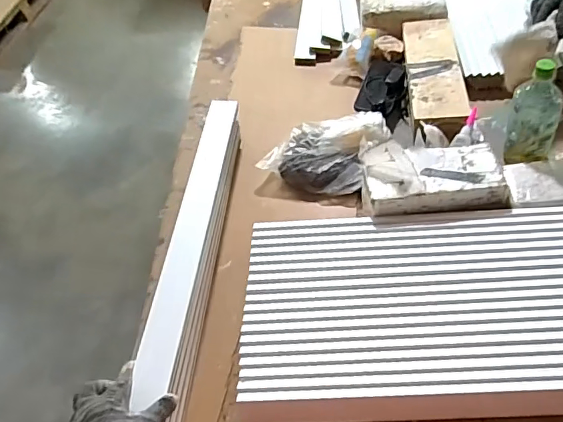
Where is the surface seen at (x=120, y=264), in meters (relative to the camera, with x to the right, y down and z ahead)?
(-0.706, 0.243, 2.198)

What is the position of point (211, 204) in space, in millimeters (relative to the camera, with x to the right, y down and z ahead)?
(-110, -10, 787)

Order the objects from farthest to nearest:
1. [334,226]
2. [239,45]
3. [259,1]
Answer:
[259,1] → [239,45] → [334,226]

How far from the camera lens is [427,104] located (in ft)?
2.935

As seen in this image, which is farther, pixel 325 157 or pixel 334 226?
pixel 325 157

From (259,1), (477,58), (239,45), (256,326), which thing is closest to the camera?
(256,326)

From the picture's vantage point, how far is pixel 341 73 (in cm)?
110.4

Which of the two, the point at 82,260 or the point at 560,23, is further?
the point at 82,260

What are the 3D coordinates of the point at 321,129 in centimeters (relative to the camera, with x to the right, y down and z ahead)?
(8.1, -15.6, 88.8)

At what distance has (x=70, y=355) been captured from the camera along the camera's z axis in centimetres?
208.8

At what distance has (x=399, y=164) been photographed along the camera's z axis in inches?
28.84

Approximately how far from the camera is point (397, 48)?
1.072 m

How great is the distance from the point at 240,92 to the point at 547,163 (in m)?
0.681

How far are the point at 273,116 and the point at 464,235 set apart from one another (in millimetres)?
511

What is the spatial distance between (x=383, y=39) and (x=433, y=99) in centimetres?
27.2

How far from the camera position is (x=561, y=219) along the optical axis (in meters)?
0.704

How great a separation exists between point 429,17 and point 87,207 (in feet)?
5.581

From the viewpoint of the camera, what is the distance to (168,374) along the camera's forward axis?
61.6 centimetres

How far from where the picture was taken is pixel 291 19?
130.9 centimetres

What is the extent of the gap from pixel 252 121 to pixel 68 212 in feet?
4.690

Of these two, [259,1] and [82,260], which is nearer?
[259,1]

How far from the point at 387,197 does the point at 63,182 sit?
198.6 cm

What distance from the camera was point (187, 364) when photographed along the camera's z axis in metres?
0.669
